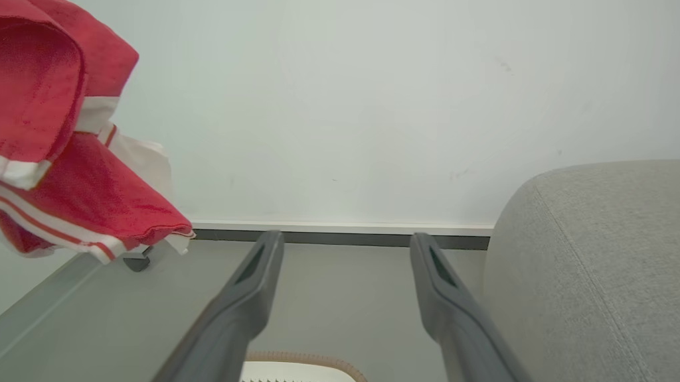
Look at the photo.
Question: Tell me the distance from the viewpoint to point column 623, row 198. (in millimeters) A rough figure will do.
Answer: About 324mm.

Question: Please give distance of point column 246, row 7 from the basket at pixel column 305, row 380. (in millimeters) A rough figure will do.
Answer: About 669mm.

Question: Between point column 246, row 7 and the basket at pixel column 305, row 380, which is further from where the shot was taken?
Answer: Point column 246, row 7.

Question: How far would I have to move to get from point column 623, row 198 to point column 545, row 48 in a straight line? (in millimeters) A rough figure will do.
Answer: About 360mm.

